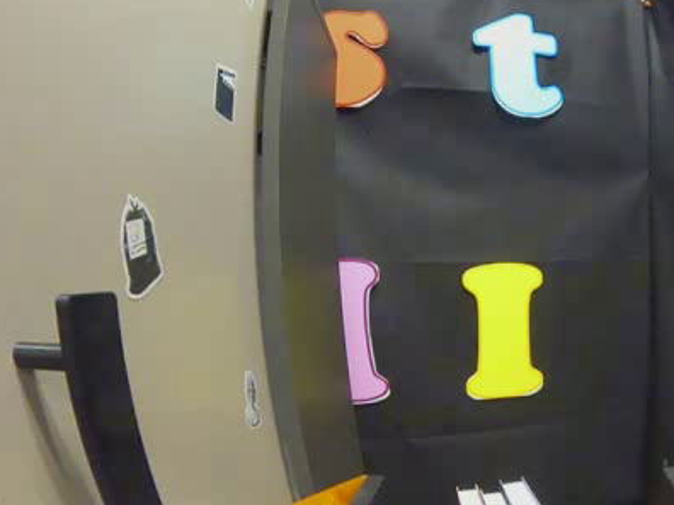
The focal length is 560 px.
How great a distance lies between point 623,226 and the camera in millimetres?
1046

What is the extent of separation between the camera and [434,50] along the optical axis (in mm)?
1090

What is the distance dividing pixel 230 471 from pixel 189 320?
114mm

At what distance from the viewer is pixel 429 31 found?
1.099 m

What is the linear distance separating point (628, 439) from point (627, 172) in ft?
2.231

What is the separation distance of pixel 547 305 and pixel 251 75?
819 mm

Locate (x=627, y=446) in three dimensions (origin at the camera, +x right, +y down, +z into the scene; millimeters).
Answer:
(593, 492, 994)

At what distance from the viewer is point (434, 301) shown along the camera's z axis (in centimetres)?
103.3

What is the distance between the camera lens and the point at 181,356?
0.958ft

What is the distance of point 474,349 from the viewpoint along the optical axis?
1.025 meters

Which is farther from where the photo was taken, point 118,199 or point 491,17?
point 491,17

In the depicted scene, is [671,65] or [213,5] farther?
[671,65]

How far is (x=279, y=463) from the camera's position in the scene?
1.405 feet

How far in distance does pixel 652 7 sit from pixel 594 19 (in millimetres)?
170

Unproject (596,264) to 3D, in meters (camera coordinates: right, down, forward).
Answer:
(0.532, 0.031, 1.037)

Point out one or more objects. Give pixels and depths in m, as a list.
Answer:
- open door [85, 189]: 0.210 m

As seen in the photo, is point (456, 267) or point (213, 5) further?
point (456, 267)

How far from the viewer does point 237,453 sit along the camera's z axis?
0.347 metres
